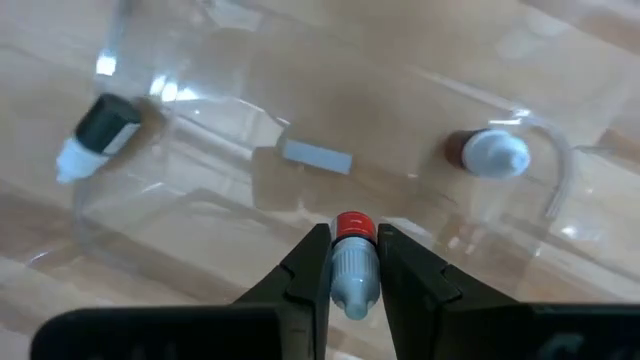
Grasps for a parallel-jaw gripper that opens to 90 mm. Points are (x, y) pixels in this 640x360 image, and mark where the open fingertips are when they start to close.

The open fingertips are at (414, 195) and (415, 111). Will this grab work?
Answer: No

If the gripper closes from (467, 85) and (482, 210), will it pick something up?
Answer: Yes

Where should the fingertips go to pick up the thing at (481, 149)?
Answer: [[460, 195], [488, 105]]

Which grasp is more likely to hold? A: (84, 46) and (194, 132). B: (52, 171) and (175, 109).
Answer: B

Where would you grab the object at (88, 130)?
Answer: [[77, 111], [139, 172]]

